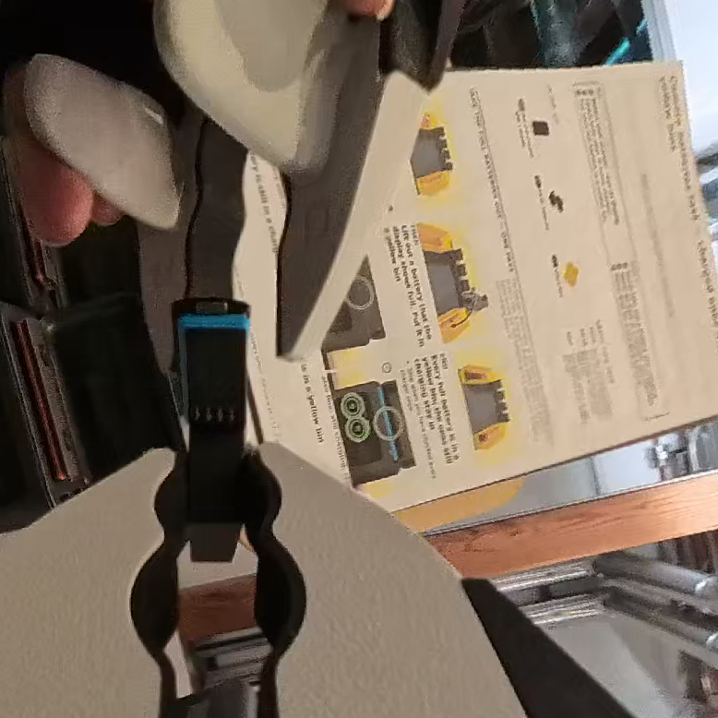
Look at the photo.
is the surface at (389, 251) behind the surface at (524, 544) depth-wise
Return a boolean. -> false
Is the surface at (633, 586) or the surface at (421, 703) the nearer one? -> the surface at (421, 703)
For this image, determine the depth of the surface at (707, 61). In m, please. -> 3.16 m
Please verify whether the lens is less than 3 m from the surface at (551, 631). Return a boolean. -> false
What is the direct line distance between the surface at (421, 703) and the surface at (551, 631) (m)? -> 5.11 m
